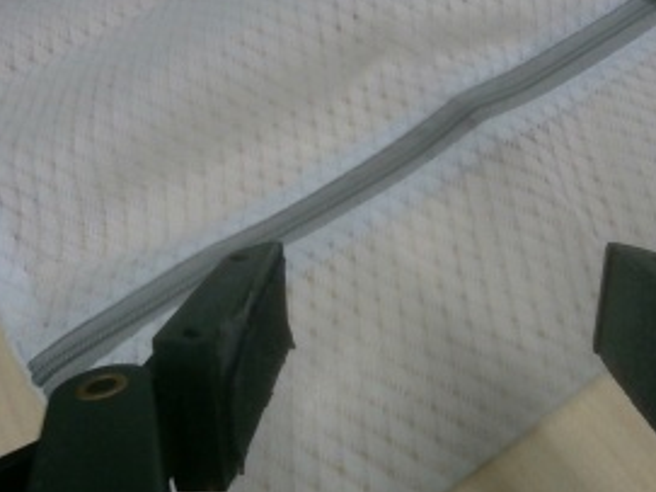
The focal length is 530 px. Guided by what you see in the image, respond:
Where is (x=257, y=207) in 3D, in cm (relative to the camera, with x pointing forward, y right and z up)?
(16.9, -2.1, 1.2)

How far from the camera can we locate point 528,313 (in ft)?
0.471

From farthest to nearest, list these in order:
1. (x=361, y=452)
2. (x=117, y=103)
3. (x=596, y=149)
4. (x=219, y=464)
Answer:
(x=117, y=103) > (x=596, y=149) > (x=361, y=452) > (x=219, y=464)

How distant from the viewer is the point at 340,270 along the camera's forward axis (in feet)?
0.513

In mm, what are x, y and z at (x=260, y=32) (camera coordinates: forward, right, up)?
(194, -24, 77)

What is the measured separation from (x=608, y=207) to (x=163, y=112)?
5.91 inches

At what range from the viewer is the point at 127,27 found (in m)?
0.207

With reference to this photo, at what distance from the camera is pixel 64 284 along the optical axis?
16.7 centimetres

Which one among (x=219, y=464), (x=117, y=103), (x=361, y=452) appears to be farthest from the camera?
(x=117, y=103)

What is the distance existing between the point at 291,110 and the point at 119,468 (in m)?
0.145

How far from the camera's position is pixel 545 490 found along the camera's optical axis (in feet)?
0.415

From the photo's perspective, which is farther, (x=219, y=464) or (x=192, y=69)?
(x=192, y=69)

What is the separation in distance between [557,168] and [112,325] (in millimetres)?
142

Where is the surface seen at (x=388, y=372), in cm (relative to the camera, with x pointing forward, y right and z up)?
(14.3, 1.7, -3.4)

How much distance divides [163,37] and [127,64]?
0.017 m

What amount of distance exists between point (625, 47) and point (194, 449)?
0.188 metres

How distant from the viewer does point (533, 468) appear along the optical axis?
0.129 meters

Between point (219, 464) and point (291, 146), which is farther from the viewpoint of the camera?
point (291, 146)

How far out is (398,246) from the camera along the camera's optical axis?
0.157m

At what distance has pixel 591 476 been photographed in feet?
0.414

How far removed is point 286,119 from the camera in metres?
0.180

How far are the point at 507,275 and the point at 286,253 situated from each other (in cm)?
6.6

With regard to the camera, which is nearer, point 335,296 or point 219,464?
point 219,464
